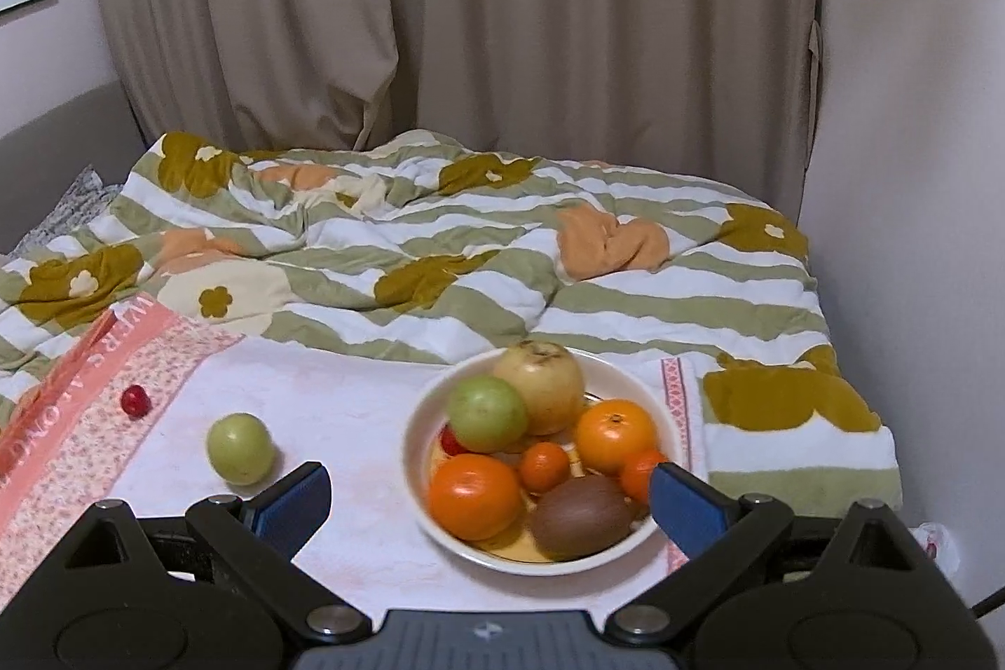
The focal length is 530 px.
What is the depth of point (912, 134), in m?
0.62
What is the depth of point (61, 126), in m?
1.10
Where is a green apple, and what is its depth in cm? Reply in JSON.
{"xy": [239, 443], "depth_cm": 35.0}
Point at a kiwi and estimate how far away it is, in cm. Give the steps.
Location: (585, 515)
Edges: (535, 540), (624, 495)
Size in the image = √((624 - 535)² + (540 - 495)²) = 100 px
True size ≈ 6.2 cm
Depth = focal length · true size / size in the image = 530 · 6.2 / 100 = 32.9 cm
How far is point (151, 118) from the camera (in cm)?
140.1
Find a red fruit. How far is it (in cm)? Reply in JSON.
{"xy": [134, 401], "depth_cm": 42.0}
